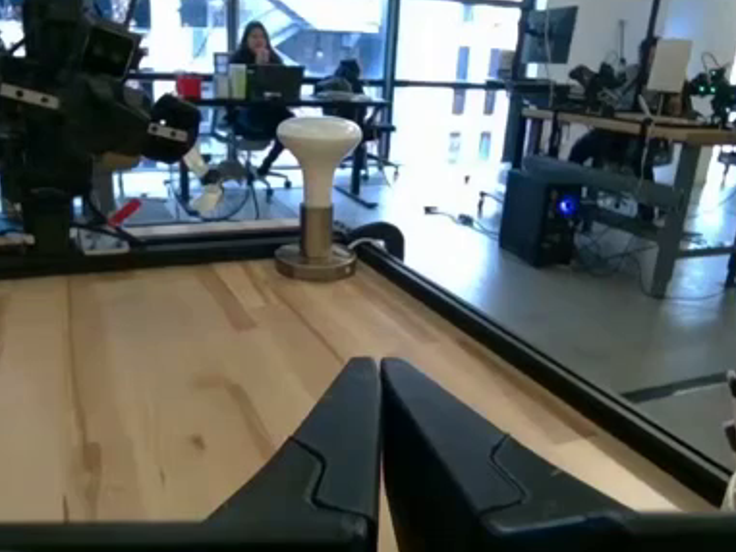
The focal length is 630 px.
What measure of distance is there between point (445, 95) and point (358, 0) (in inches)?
40.89

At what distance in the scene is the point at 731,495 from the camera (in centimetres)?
25.2

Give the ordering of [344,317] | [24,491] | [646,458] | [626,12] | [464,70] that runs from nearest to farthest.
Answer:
[24,491] → [646,458] → [344,317] → [626,12] → [464,70]

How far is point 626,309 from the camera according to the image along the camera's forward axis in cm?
311.9

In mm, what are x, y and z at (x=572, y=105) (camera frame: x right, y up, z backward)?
(1217, 1020, -3831)

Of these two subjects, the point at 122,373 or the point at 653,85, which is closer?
the point at 122,373

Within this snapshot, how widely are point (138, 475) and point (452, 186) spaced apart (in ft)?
16.16

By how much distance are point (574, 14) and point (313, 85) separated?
1.87m

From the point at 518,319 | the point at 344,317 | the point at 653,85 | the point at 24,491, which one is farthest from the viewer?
the point at 653,85

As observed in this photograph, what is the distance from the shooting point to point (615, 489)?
0.40 m

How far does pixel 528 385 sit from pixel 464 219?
405.5cm

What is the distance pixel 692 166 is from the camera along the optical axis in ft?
10.54

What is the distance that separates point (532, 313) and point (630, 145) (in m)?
1.32

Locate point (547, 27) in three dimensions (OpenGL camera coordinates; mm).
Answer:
(1136, 1576, -4066)

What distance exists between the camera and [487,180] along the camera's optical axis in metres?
5.10

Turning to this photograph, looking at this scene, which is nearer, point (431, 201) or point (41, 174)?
point (41, 174)

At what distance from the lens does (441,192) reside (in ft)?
16.53

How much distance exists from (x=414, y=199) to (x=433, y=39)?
1.33 meters

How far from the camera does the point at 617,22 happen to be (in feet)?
14.22

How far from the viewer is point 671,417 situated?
217.2cm

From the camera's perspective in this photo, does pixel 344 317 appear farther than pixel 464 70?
No

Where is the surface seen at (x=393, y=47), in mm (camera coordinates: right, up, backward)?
(195, 1829, -5055)

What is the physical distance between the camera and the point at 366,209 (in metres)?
4.66
